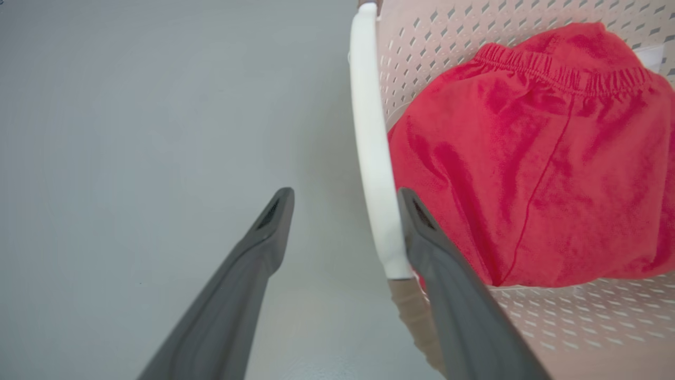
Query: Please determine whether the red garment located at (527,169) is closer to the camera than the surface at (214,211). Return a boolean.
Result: True
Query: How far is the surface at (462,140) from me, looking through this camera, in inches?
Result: About 7.0in
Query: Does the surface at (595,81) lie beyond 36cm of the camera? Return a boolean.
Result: False
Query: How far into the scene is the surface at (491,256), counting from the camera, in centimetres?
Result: About 17.6cm
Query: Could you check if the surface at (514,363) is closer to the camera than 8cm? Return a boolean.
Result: True
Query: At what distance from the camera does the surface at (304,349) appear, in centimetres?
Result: About 21.6cm
